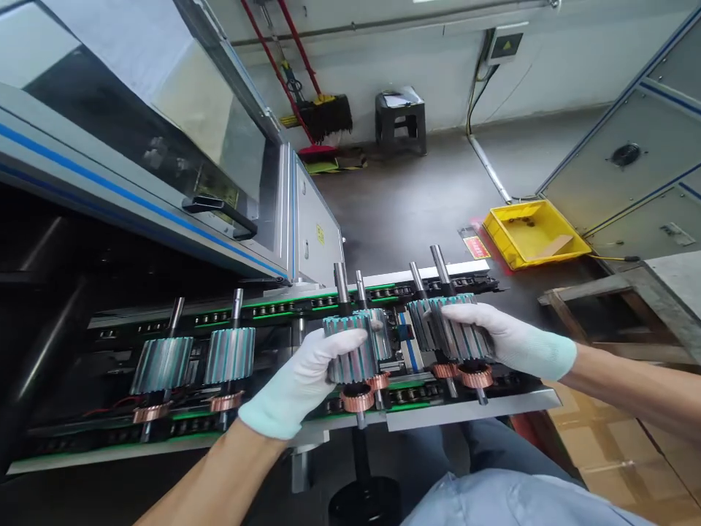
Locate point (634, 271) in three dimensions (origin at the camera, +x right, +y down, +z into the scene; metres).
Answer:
(0.896, 0.038, 0.592)

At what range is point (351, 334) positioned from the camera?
0.731ft

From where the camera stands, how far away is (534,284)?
44.97 inches

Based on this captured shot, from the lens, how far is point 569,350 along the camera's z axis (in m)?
0.187

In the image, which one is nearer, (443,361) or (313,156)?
(443,361)

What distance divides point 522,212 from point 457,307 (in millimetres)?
1477

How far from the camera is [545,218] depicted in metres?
1.163

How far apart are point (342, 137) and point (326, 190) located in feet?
1.858

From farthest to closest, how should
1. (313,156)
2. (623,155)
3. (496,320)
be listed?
(313,156), (623,155), (496,320)

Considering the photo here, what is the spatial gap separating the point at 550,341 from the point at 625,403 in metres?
0.087

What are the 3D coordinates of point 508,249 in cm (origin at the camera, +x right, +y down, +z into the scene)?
(90.2, -10.6, 118.5)

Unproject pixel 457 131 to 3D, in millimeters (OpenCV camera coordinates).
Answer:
(879, -1431, 1752)

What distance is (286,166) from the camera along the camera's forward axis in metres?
0.742

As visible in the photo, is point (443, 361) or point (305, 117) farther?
point (305, 117)

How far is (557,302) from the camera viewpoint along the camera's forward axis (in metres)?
0.937

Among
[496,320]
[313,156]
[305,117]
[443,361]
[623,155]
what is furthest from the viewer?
[313,156]

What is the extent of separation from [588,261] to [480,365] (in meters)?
1.641

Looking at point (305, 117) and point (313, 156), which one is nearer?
point (305, 117)

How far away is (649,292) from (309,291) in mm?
979

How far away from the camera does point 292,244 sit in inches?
24.68

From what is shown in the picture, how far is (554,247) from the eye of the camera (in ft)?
3.650

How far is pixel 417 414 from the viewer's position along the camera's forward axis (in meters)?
0.296

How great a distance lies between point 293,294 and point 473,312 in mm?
329
